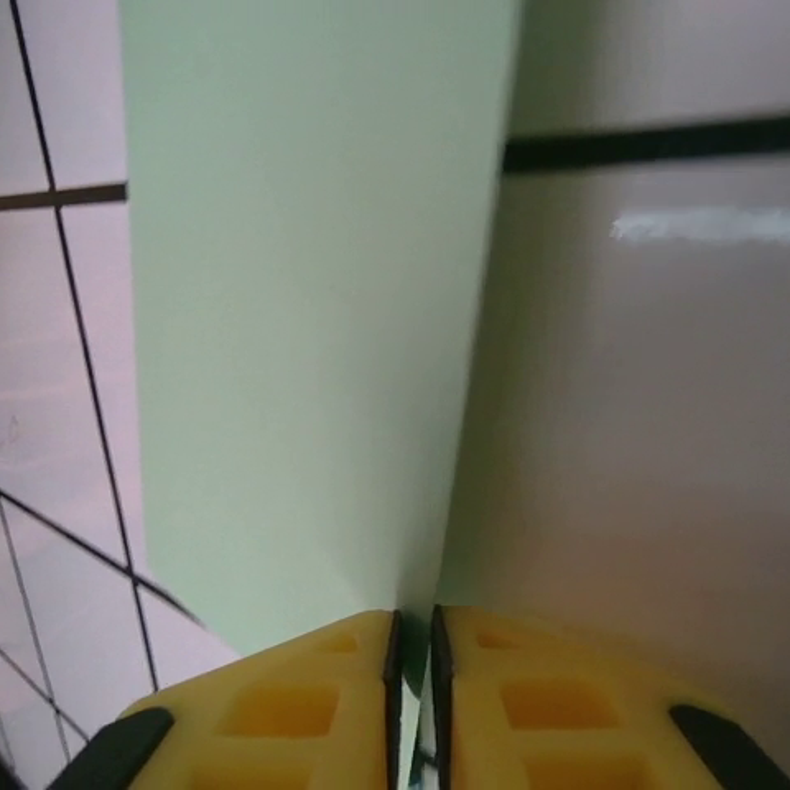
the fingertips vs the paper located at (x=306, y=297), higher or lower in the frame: lower
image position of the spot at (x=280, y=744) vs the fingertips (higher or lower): lower
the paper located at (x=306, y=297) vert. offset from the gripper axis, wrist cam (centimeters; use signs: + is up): +4.1
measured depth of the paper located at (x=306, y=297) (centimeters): 10.3
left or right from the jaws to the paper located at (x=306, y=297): left
